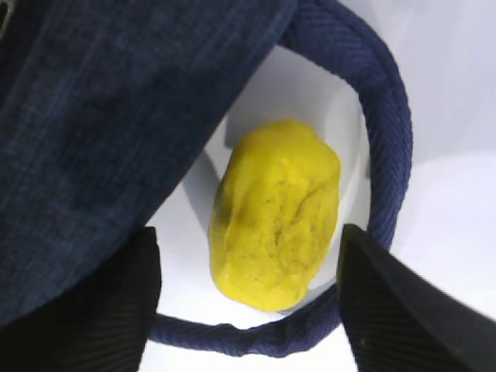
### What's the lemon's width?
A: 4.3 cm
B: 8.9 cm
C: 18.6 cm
A

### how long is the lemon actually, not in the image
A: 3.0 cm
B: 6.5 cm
B

